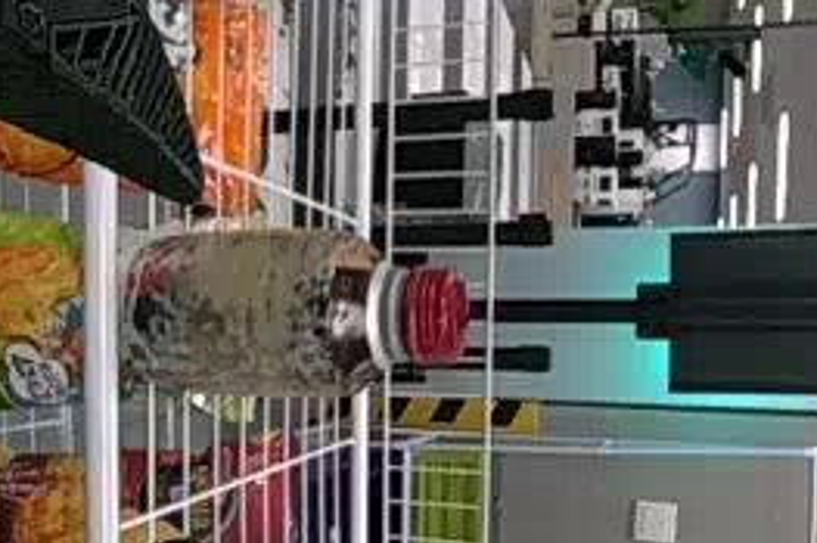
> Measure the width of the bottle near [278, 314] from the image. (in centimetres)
Maybe 6.3 centimetres.
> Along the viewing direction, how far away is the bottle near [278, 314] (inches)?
Estimated at 9.5 inches.
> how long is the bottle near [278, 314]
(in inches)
Approximately 5.2 inches.
